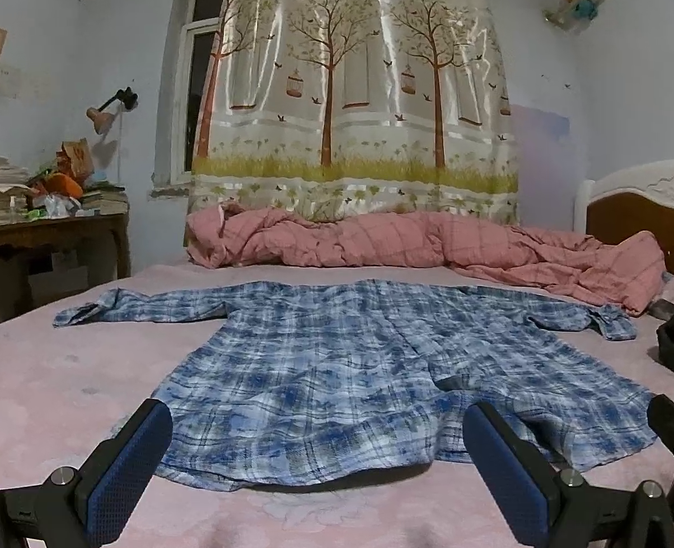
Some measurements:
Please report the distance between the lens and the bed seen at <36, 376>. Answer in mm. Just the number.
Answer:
297
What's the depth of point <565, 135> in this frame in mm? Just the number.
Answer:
1502
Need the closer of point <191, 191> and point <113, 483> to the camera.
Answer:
point <113, 483>
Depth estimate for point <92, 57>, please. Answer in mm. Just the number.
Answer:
1375
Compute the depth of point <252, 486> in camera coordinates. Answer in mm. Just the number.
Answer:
201
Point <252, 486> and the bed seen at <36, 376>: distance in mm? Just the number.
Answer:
339
